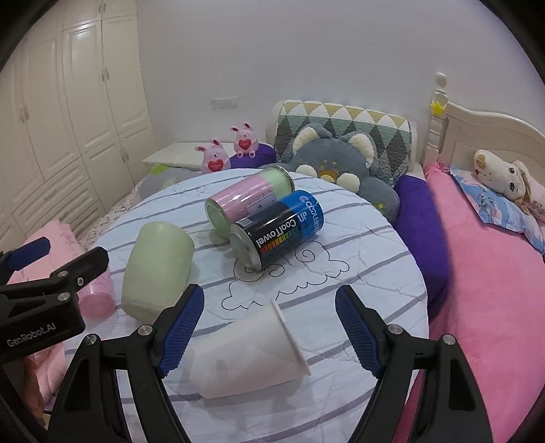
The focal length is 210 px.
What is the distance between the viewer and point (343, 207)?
13.38 inches

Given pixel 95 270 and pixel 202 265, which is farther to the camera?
pixel 202 265

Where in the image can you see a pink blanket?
(494, 290)

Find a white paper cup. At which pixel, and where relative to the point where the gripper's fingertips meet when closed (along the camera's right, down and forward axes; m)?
[249,354], offset (-0.014, 0.047, -0.003)

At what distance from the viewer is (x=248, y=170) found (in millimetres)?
475

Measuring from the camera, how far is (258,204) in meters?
0.291

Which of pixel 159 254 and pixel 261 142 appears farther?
pixel 261 142

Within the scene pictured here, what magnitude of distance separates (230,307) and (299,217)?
0.432ft

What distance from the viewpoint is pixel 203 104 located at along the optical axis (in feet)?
4.196

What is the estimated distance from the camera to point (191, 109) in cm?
135.4

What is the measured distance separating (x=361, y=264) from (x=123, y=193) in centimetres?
205.1

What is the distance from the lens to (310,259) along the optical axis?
263 mm

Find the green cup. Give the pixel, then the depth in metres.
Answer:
(157, 269), 0.192 metres

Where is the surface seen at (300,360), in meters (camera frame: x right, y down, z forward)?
(0.021, 0.085, 0.121)

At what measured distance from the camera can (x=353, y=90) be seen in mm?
829

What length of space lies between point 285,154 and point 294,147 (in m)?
0.088

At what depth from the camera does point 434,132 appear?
0.705 meters

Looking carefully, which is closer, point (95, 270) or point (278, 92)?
point (95, 270)

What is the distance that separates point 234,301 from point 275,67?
1.232 meters

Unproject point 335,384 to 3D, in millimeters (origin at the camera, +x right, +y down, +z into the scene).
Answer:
(59, 136, 145)
